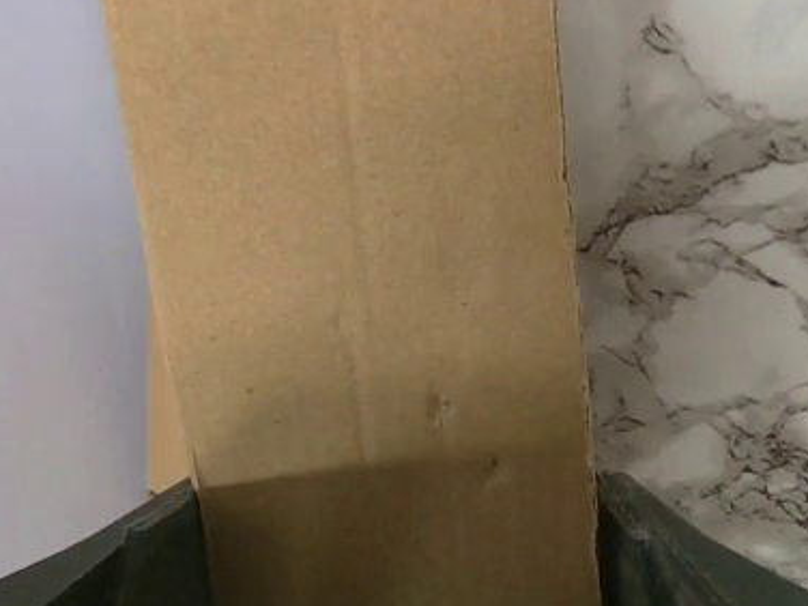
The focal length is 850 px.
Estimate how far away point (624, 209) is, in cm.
27.0
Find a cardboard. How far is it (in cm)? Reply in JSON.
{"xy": [336, 50], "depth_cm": 10.9}
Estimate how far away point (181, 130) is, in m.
0.114
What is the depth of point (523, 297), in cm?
11.5
